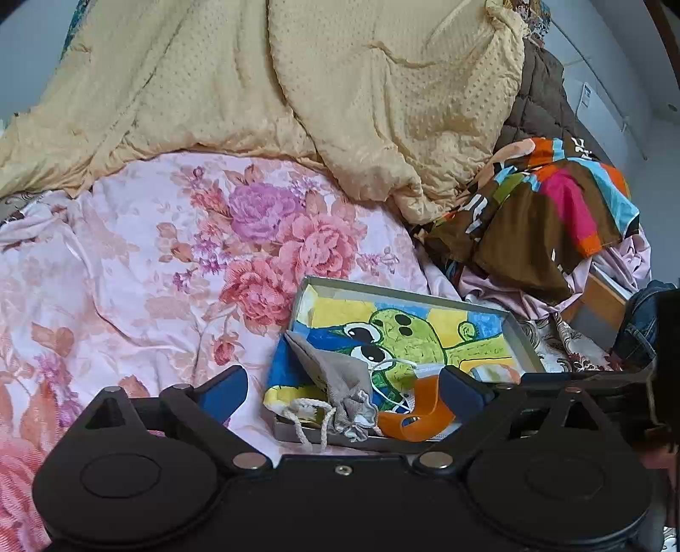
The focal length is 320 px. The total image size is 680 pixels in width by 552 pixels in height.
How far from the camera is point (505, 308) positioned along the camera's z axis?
51.6cm

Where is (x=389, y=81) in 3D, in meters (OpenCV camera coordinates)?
(0.121, -0.564, 0.704)

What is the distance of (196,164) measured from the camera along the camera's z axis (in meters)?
0.467

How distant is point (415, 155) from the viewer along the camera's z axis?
26.25 inches

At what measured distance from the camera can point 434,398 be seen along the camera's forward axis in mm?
270

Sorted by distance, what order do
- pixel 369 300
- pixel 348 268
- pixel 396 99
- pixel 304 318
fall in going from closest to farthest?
pixel 304 318, pixel 369 300, pixel 348 268, pixel 396 99

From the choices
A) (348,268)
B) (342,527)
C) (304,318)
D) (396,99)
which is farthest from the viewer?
(396,99)

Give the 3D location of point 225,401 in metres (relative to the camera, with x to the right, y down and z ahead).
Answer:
(-0.048, 0.044, 0.118)

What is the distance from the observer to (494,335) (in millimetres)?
471

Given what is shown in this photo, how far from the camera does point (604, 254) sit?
0.465 metres

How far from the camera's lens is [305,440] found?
245mm

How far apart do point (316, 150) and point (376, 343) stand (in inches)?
15.11

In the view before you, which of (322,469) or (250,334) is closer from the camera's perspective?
(322,469)

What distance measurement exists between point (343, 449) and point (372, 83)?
32.34 inches

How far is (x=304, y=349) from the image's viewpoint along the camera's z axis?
0.302m

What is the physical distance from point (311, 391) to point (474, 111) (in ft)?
2.139

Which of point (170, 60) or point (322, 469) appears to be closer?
point (322, 469)

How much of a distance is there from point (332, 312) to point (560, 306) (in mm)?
398

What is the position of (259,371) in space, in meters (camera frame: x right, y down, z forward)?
(-0.089, 0.083, 0.321)

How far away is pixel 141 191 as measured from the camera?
40.3 cm

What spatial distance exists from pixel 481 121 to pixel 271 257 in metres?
0.532

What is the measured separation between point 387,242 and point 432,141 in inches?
11.26

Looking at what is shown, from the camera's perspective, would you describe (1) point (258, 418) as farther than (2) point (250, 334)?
No
